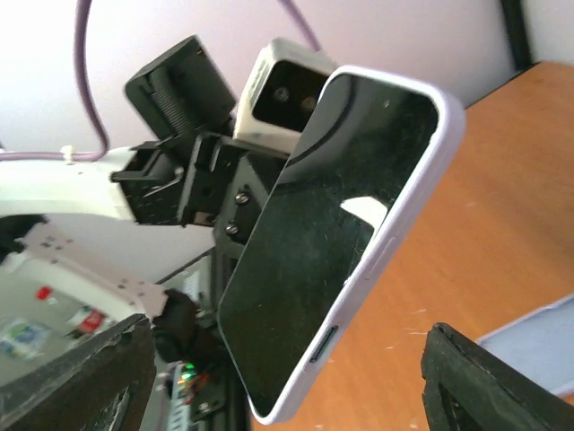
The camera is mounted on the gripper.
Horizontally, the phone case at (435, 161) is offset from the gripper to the right.
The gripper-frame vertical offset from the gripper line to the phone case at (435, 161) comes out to 39 millimetres up.
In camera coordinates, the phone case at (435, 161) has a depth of 104 millimetres.
